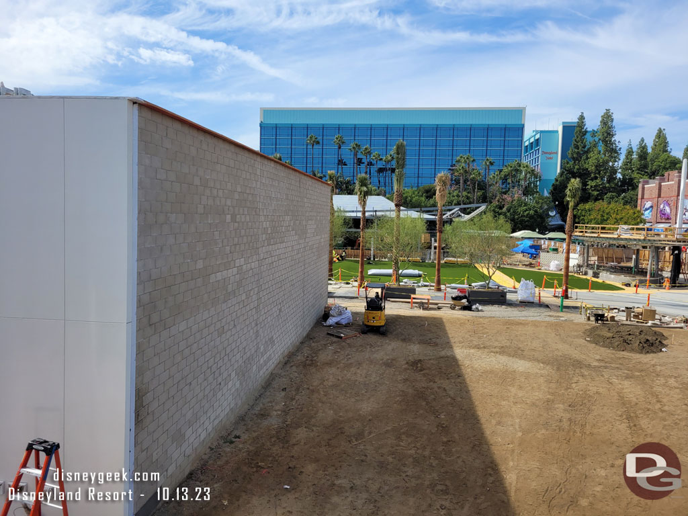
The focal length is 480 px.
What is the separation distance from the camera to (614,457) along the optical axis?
10.2 meters

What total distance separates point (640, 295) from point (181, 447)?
34.7 m

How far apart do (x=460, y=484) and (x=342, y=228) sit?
44.1 metres

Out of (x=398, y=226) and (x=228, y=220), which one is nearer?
(x=228, y=220)

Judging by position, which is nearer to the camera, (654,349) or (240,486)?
(240,486)

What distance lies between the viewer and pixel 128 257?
690cm

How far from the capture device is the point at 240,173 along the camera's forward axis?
11242 mm

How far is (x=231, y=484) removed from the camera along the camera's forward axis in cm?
869

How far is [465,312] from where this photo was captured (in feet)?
86.4

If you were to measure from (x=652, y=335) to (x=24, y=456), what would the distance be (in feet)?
72.7

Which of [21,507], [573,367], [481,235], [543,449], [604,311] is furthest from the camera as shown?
[481,235]

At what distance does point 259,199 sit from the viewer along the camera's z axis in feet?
41.9

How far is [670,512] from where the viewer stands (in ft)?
27.1

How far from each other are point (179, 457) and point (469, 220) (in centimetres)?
4582

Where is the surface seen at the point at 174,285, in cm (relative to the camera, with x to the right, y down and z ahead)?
(-289, 48, 825)

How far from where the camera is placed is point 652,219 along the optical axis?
2694 inches

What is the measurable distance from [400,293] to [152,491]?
2256 cm

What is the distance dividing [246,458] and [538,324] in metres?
18.0

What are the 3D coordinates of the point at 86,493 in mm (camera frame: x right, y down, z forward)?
(-3742, 3420, 7031)

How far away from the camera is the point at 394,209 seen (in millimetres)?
61688

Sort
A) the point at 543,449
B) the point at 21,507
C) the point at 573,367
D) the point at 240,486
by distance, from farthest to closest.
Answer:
the point at 573,367
the point at 543,449
the point at 240,486
the point at 21,507

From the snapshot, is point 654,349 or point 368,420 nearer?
point 368,420

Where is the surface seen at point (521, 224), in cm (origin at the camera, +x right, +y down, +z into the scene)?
(2771, -519, 7550)
